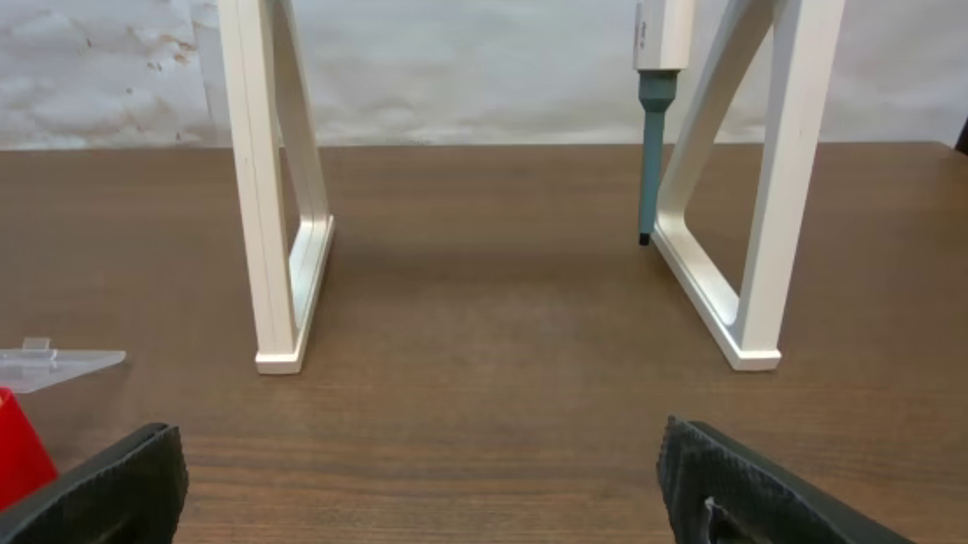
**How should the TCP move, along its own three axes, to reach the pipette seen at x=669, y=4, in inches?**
4.2 in to the right; 2.0 in up; 8.2 in forward.

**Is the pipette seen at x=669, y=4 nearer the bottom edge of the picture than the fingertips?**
No.

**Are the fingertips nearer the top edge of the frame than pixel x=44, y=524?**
Yes.

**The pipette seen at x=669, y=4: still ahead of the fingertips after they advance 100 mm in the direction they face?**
Yes.

